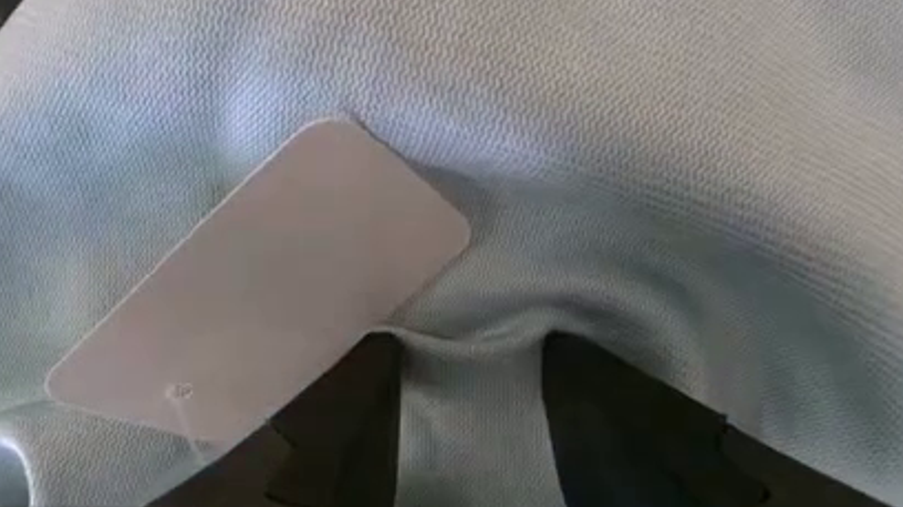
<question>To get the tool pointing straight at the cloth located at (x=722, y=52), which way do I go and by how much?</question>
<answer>right 29mm / up 47mm</answer>
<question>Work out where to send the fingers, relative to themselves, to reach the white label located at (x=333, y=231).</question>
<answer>left 21mm / up 22mm / back 3mm</answer>
